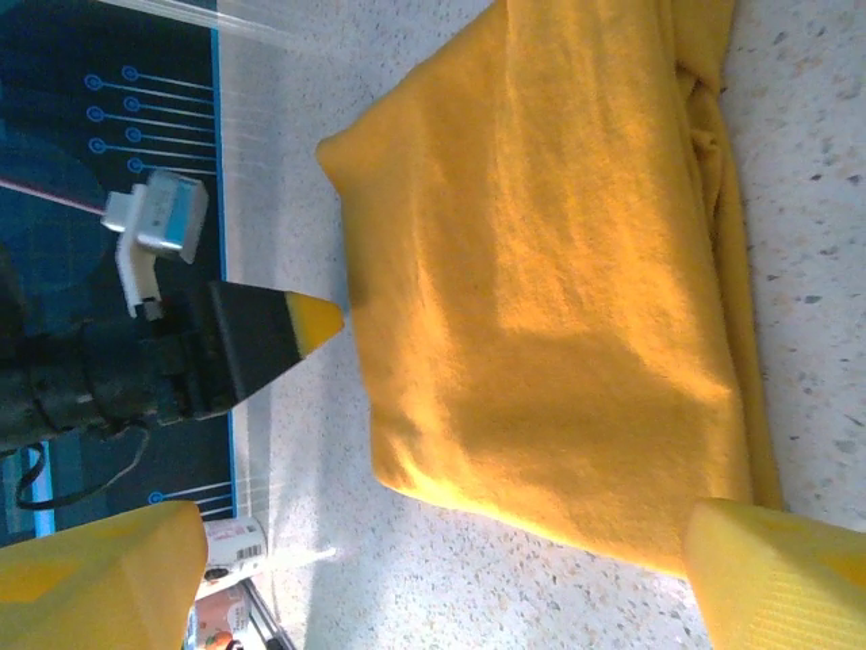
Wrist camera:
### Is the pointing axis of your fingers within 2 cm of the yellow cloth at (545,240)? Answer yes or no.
no

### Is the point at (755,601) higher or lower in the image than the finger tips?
lower

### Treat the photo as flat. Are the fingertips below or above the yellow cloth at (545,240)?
below

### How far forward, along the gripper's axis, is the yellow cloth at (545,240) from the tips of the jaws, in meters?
0.109

